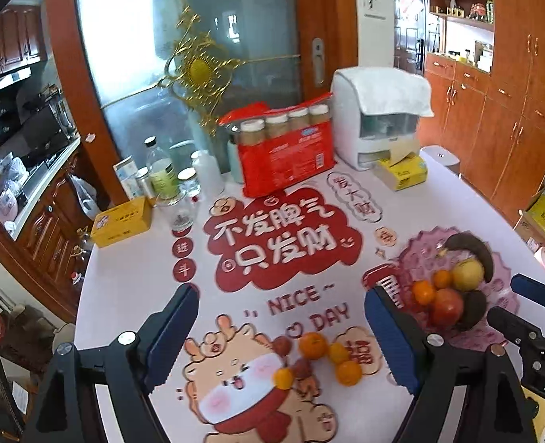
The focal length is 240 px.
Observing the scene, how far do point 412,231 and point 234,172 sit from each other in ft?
1.629

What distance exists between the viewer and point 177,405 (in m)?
0.290

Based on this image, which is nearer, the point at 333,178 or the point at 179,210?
the point at 179,210

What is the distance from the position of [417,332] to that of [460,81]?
2267 mm

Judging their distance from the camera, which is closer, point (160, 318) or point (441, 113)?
point (160, 318)

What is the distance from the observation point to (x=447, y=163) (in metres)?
1.260

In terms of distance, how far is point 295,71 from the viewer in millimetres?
637

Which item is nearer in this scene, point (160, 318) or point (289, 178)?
point (160, 318)

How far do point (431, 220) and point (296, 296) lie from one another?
39.0 cm

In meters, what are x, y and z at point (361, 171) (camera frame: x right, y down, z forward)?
(0.266, -0.152, 0.690)

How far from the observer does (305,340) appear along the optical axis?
1.097 ft

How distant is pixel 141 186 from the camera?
62.5cm

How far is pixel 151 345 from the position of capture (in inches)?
2.77

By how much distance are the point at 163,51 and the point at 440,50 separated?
8.206ft

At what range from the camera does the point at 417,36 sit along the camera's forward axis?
72.47 inches

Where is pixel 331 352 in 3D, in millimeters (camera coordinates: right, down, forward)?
(88, 198, 324)

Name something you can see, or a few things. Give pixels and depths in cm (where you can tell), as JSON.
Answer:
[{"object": "pink plastic tray", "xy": [497, 272]}, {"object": "red apple", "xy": [447, 306], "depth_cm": 30.2}, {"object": "yellow fruit", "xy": [467, 274], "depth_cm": 32.5}, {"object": "dark avocado", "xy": [475, 308], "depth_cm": 29.2}, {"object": "yellow tissue box", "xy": [403, 174], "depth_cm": 58.4}, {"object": "dark banana", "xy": [474, 251], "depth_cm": 35.7}]

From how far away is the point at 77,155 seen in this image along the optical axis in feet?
4.969
